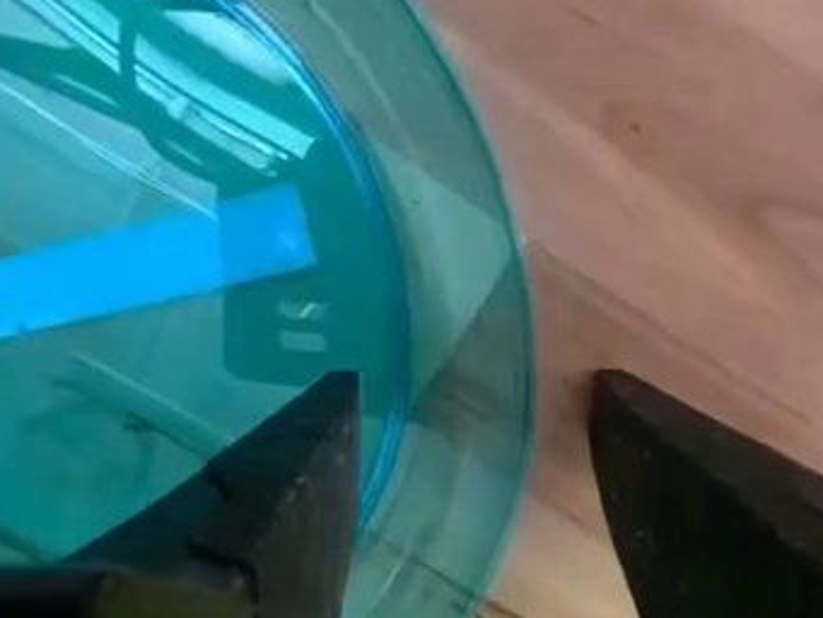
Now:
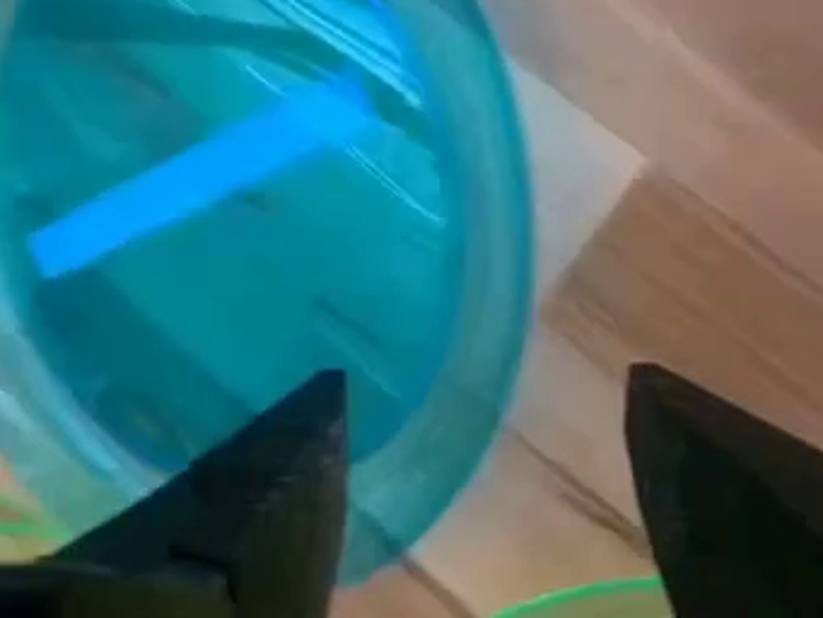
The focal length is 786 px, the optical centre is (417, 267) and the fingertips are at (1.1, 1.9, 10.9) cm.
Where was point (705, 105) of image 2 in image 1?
[583, 178]
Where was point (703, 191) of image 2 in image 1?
[583, 267]
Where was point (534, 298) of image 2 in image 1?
[404, 394]
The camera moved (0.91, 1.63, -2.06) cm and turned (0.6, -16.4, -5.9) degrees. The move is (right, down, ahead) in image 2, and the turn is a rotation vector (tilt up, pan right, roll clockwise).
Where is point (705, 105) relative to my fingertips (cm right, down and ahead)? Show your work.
Match in image 1: (583, 178)
Lens distortion: small
With the camera's turn undone = (583, 178) rotated by (-0.6, 16.4, 5.9) degrees = (849, 209)
Shift in x = 849 - 705 = 144 px
Pixels from centre = 849 - 417 = 432 px
Depth = (focal length · move right - pixels from centre · move ahead) / shift = (786 · 0.91 - 432 · (-2.06)) / 144 = (715.26 - (-889.92)) / 144 = 1605.18 / 144 = 11.1 cm
Right of the camera = (x - centre x) · depth / focal length = (705 - 417) · 11.1 / 786 = 4.1 cm
Down from the camera = (y - centre y) · depth / focal length = (105 - 267) · 11.1 / 786 = -2.3 cm
From the fingertips = (right, down, depth) - fingertips = (4.1, -2.3, 11.1) - (1.1, 1.9, 10.9) = (3.0, -4.2, 0.2) cm
Would closing now pinch that exact spot? no
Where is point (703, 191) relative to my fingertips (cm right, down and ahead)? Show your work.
Match in image 1: (583, 267)
Lens distortion: small
With the camera's turn undone = (583, 267) rotated by (-0.6, 16.4, 5.9) degrees = (839, 307)
Shift in x = 839 - 703 = 136 px
Pixels from centre = 839 - 417 = 422 px
Depth = (focal length · move right - pixels from centre · move ahead) / shift = (786 · 0.91 - 422 · (-2.06)) / 136 = (715.26 - (-869.32)) / 136 = 1584.58 / 136 = 11.7 cm
Right of the camera = (x - centre x) · depth / focal length = (703 - 417) · 11.7 / 786 = 4.3 cm
Down from the camera = (y - centre y) · depth / focal length = (191 - 267) · 11.7 / 786 = -1.1 cm
From the fingertips = (right, down, depth) - fingertips = (4.3, -1.1, 11.7) - (1.1, 1.9, 10.9) = (3.2, -3.0, 0.8) cm
Would closing now pinch that exact spot? no
